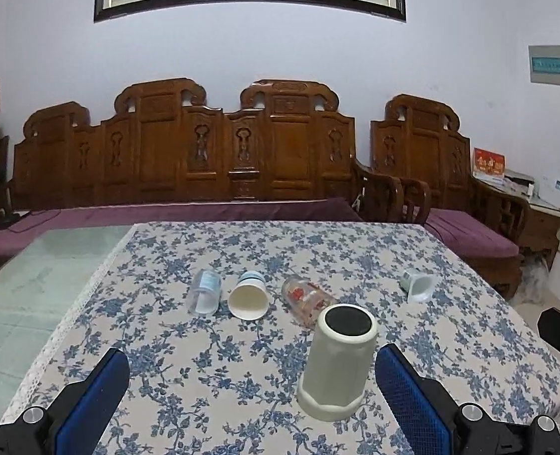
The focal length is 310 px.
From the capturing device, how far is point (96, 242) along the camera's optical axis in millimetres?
803

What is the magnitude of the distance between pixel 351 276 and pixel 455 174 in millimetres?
1448

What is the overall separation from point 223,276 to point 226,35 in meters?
1.410

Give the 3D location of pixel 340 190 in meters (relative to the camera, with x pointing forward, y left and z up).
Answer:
(1.643, -0.330, 0.204)

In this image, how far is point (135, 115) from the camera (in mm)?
1487

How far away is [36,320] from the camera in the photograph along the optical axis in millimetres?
450

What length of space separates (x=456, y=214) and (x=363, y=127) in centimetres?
72.2

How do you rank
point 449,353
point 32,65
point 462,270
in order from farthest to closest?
1. point 32,65
2. point 462,270
3. point 449,353

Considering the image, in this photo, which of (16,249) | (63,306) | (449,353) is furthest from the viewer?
(16,249)

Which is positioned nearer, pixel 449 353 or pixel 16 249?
pixel 449 353

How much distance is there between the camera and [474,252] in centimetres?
114.6

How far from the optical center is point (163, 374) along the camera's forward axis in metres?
0.381

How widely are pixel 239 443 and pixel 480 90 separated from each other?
2.250m

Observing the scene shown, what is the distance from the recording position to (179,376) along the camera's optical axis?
38.1cm

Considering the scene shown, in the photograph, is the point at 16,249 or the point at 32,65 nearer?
the point at 16,249

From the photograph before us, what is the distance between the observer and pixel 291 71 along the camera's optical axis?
1525 mm

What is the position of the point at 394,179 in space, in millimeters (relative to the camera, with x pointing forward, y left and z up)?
(1108, -437, 191)

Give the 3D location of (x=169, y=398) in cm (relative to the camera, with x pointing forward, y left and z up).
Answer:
(34.2, 14.4, -22.6)

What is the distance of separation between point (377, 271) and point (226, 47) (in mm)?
1417

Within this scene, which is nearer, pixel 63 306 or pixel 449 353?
pixel 449 353

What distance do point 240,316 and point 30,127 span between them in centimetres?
192.9

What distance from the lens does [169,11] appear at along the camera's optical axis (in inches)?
52.65

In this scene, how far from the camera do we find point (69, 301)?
0.521 m
